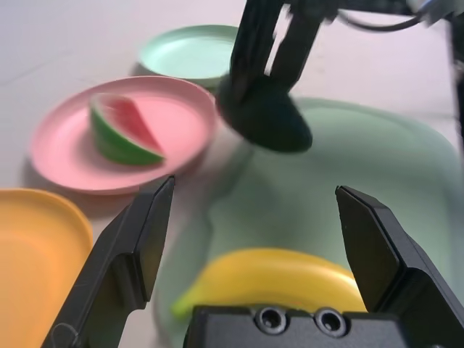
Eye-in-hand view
**Question:** The watermelon width? In metres, please. A rough figure will do.
**Answer:** 0.06 m

**Question:** Which one is closer to the lens, the mint green plate at (x=192, y=54) or the banana, in this image?
**Answer:** The banana

**Question:** I'm wondering how far the watermelon at (x=123, y=138) is from the mint green plate at (x=192, y=54). In metres, please. A rough figure will do.
**Answer:** 0.25 m

